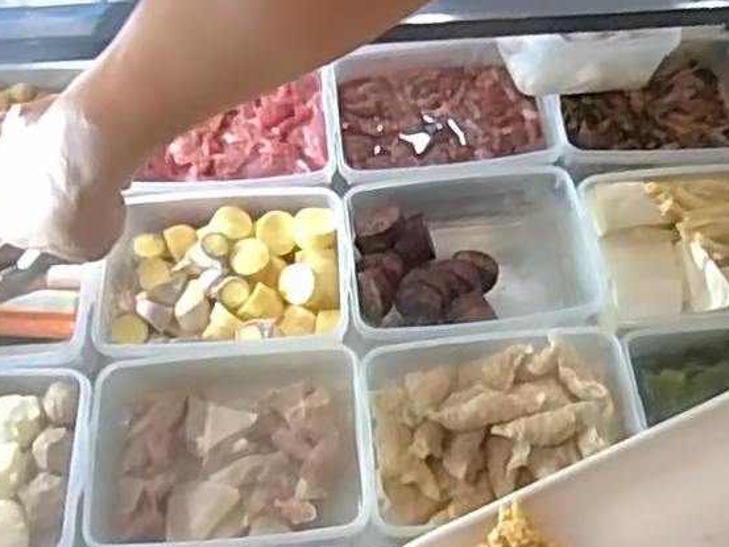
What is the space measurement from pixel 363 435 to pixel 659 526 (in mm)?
229

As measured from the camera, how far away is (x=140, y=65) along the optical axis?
358mm

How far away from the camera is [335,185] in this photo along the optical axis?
65.2 cm

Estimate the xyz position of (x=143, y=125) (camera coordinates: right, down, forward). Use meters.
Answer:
(-0.097, -0.065, 0.374)

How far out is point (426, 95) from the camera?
28.38 inches

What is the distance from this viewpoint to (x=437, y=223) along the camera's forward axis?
2.287 feet

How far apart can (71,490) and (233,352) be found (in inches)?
5.23

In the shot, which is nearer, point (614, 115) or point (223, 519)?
point (223, 519)

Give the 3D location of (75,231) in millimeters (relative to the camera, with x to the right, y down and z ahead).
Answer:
(-142, -21, 423)

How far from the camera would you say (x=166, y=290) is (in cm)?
63.0

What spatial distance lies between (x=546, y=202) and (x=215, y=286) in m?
0.273

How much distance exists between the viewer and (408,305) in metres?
0.622

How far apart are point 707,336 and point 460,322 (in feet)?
0.569

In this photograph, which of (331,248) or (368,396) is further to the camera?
(331,248)

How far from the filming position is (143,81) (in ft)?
1.182

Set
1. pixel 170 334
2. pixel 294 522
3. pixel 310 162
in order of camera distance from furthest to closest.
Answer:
pixel 310 162, pixel 170 334, pixel 294 522

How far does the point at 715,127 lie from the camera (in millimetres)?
718

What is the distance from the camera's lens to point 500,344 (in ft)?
1.931

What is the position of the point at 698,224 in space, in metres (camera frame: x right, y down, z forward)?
(0.249, -0.037, 0.642)

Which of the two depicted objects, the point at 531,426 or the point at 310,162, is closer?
the point at 531,426

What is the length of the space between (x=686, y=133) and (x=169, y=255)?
1.433 ft

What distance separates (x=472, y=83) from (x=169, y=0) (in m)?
0.421

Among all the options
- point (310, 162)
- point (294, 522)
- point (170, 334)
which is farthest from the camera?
point (310, 162)
